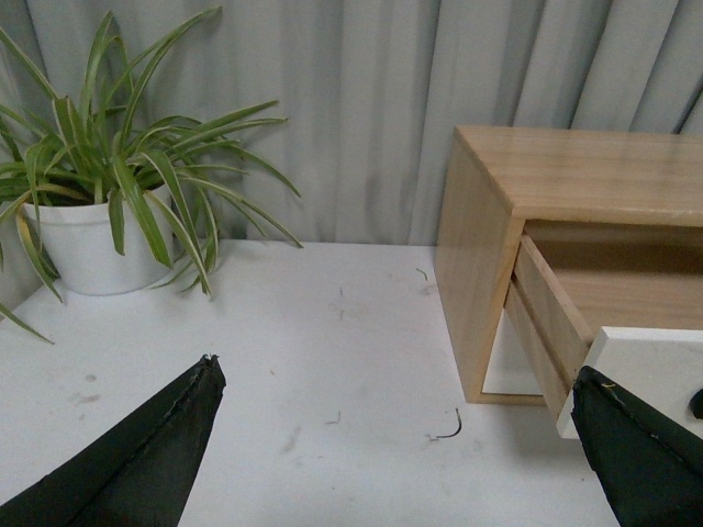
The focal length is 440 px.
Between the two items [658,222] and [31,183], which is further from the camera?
[31,183]

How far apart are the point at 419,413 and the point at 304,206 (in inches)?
14.93

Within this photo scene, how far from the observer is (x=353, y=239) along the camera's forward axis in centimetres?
71.9

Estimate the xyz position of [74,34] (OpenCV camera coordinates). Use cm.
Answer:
(-34.4, -29.3, 53.9)

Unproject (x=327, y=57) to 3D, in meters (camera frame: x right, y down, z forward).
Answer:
(-0.031, -0.276, 0.567)

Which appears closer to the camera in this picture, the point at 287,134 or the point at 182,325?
the point at 182,325

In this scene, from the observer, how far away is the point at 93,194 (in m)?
0.536

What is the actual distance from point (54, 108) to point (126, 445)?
1.601 feet

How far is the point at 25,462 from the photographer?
363 millimetres

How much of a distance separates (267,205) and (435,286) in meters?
0.283

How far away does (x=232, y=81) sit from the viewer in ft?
1.924

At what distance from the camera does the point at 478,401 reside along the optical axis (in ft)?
1.418

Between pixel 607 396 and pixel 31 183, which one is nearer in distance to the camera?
pixel 607 396

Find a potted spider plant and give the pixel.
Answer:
(100,187)

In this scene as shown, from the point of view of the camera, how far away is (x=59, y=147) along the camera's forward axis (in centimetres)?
49.4

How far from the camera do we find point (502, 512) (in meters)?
0.342

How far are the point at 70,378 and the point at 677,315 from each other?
563 millimetres

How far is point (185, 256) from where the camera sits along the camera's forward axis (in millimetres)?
657
